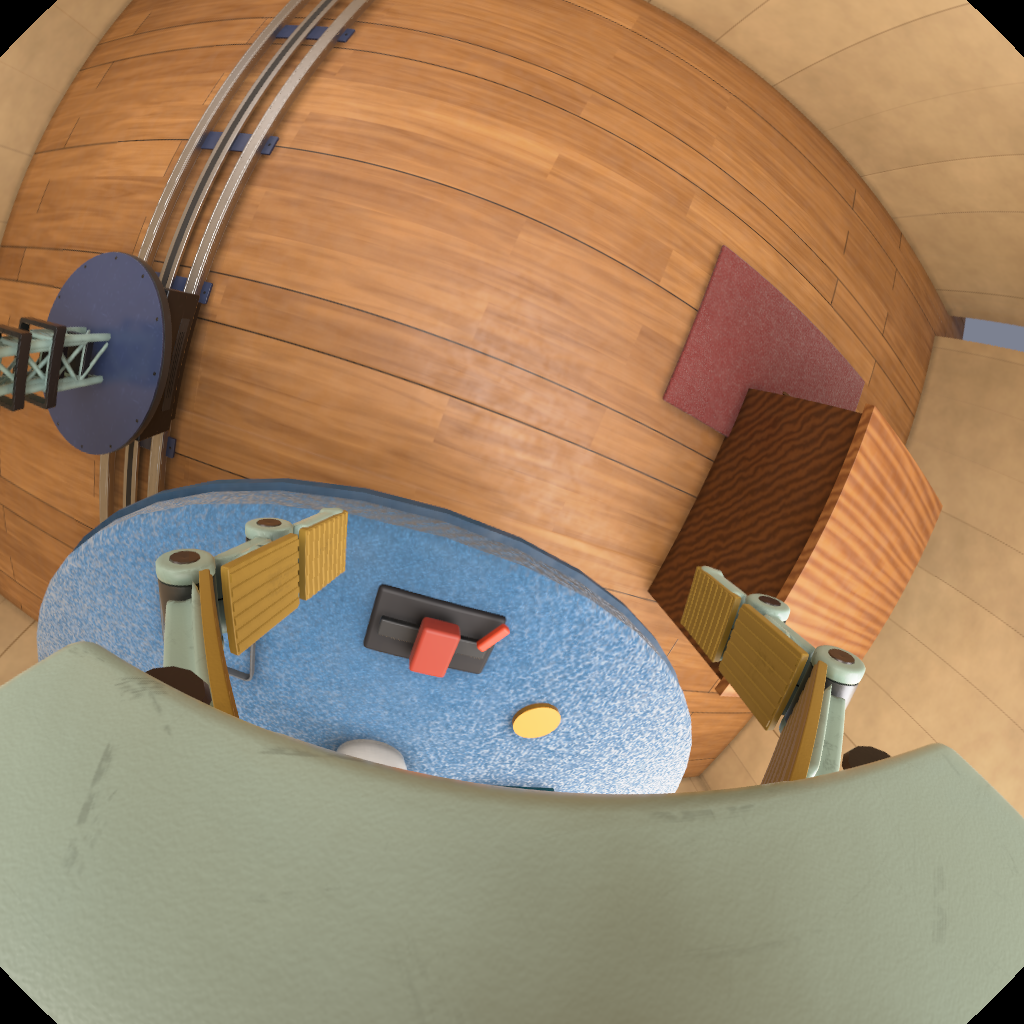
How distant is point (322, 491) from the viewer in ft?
1.222

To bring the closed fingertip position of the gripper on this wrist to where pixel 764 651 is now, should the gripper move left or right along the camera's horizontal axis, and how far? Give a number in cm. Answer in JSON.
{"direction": "right", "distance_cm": 8.8}

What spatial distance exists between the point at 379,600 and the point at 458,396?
2.466 feet

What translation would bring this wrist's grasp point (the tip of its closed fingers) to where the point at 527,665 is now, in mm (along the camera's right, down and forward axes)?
(13, 140, 234)

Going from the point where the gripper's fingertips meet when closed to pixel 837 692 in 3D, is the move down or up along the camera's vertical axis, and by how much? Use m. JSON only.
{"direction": "down", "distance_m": 0.029}

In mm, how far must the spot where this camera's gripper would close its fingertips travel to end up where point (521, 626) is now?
230

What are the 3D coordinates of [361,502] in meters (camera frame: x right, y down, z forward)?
(-0.144, -0.009, 0.378)

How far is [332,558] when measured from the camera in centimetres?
18.2

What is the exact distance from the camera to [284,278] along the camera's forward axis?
81.9 cm

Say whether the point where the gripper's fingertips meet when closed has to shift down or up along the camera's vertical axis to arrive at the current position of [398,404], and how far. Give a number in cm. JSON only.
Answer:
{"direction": "up", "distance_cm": 30.1}

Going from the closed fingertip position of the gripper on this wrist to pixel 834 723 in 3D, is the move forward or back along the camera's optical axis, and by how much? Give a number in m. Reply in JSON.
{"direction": "back", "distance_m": 0.118}

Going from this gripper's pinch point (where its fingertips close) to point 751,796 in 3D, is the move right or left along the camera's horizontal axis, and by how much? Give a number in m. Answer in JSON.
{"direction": "right", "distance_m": 0.018}

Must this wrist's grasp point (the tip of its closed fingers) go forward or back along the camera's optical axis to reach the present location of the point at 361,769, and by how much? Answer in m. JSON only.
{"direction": "back", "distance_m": 0.171}

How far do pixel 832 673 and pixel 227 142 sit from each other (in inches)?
57.22

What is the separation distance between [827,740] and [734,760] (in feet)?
8.267

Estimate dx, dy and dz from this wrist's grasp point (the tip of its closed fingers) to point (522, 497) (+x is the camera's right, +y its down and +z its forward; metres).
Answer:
(0.025, -0.069, 0.948)

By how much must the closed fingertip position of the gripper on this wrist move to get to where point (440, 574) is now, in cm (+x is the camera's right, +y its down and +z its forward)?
(-7.0, 2.9, 17.5)

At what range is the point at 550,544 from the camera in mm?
1214

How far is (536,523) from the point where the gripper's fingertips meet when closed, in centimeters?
98.6

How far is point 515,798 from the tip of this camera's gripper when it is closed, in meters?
0.171
